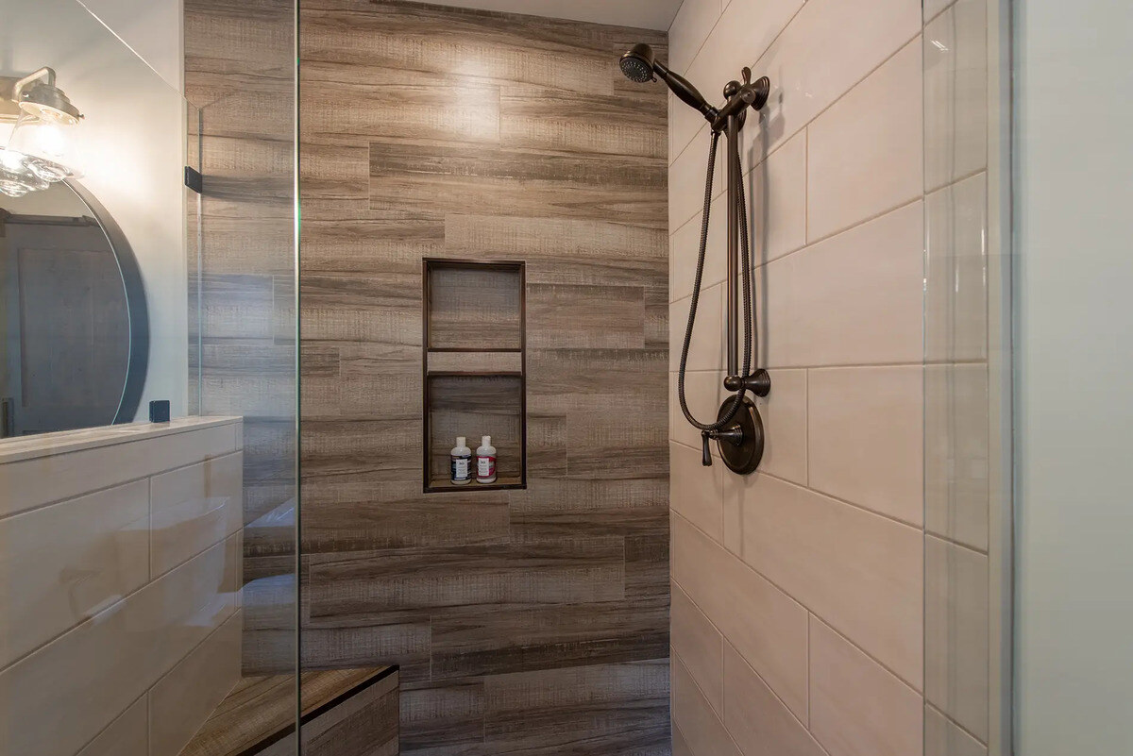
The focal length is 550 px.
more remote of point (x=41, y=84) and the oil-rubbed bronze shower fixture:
the oil-rubbed bronze shower fixture
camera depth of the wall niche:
1.65 m
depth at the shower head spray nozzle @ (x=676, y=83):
1.26 m
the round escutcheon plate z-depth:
1.23 m
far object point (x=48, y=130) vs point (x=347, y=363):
point (x=347, y=363)
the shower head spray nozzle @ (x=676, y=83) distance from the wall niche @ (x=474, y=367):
0.92 m
